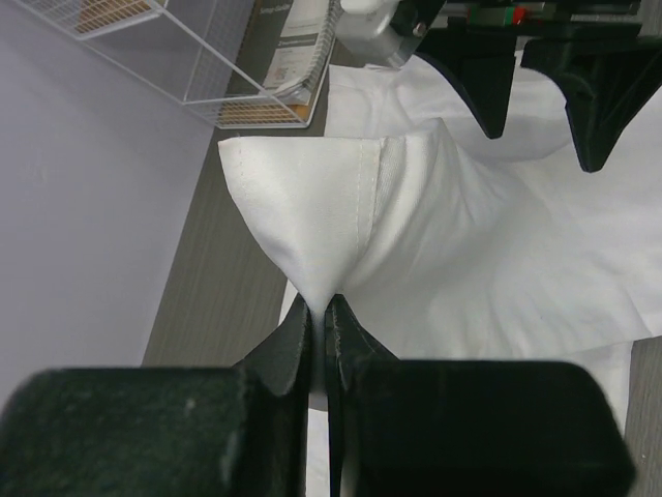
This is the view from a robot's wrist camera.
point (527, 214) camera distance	14.7 in
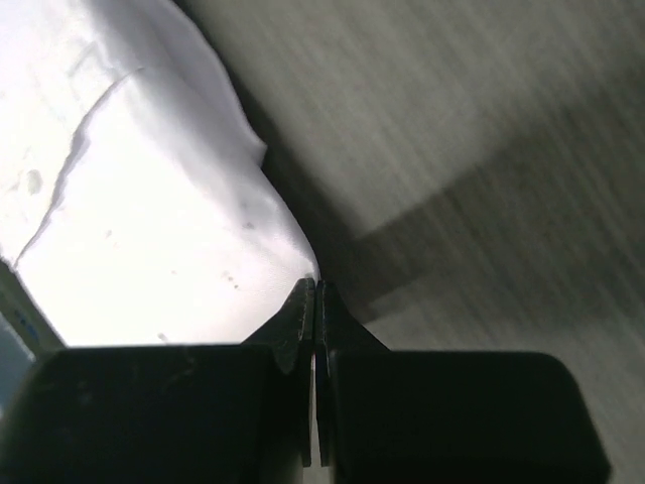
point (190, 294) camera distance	7.8 in
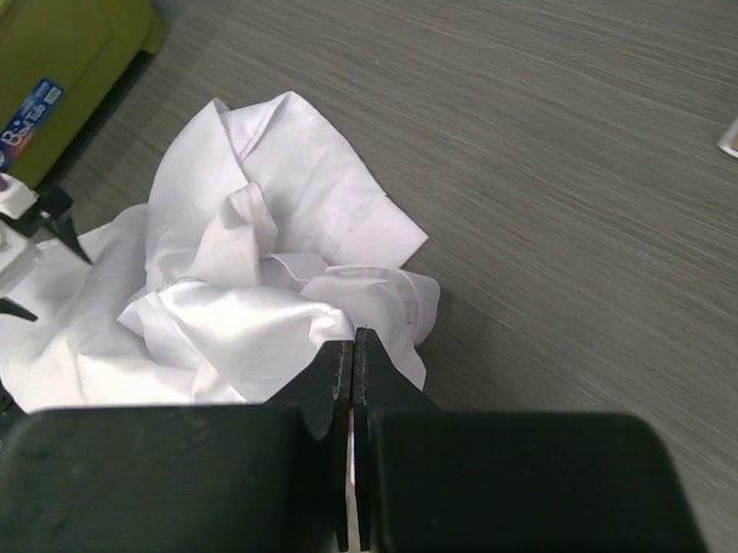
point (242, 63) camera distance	21.5 in
